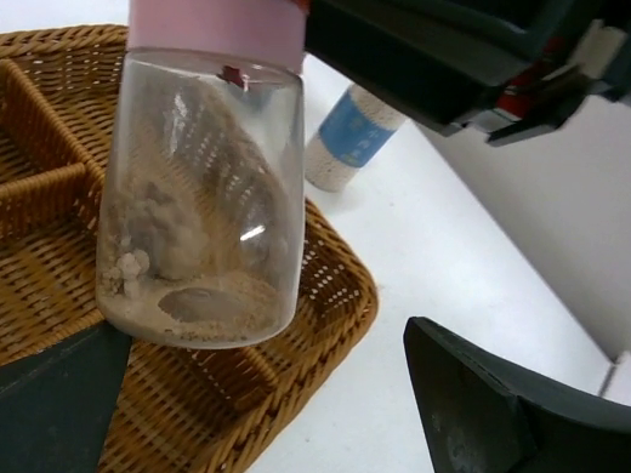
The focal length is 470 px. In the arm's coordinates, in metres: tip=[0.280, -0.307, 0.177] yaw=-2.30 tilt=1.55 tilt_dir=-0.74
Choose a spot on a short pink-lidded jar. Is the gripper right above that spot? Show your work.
Short pink-lidded jar: at (200, 235)
Where the gripper would land: (265, 328)
Gap right in the picture ≈ -0.035 m
Gap up in the picture ≈ -0.004 m
Picture right, in the arm's axes = (cos(yaw), sin(yaw)) = (cos(-2.30), sin(-2.30)) = (-0.666, -0.746)
Picture up, in the arm's axes = (-sin(yaw), cos(yaw)) = (0.746, -0.666)
Move = gap right · picture right + gap up · picture up = -0.035 · (-0.666, -0.746) + (-0.004) · (0.746, -0.666) = (0.020, 0.029) m
New position = tip + move = (0.280, -0.307) + (0.020, 0.029) = (0.300, -0.278) m
Distance to move = √(0.020² + 0.029²) = 0.035 m
Lined up (within 0.02 m)? 0.035 ≥ 0.02, so no
